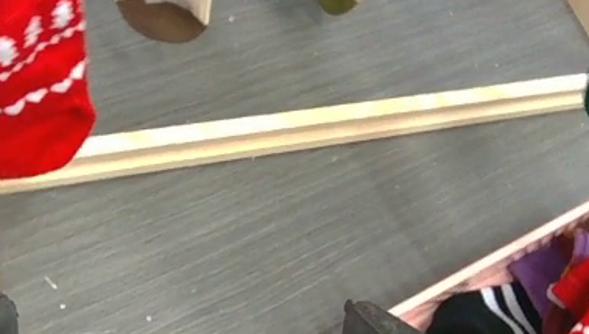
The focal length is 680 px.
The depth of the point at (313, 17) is 603 mm.
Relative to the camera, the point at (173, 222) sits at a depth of 462 mm.
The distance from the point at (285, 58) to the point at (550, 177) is 243 mm.
